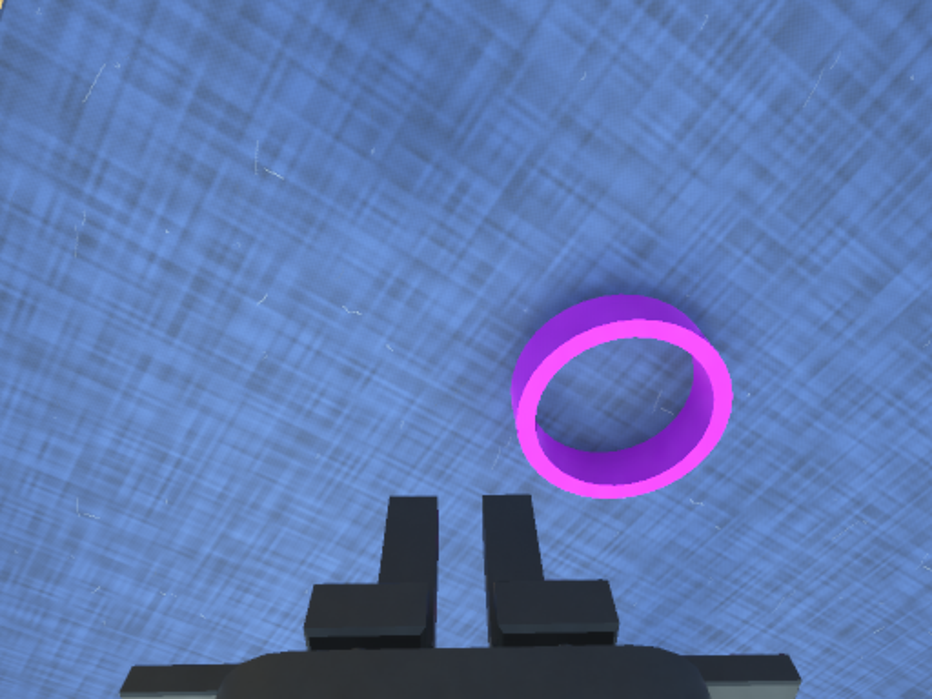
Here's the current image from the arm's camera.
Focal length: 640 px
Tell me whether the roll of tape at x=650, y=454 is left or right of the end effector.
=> right
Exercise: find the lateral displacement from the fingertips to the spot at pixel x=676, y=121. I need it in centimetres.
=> Around 8.1 centimetres right.
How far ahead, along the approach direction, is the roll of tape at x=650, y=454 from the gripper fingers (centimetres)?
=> 12.3 centimetres more.
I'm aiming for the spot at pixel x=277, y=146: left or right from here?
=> For the spot at pixel x=277, y=146, it's left.
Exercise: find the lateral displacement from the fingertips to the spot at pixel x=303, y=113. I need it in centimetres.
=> That's 5.5 centimetres left.
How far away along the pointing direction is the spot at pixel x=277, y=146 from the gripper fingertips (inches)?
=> Approximately 4.9 inches.
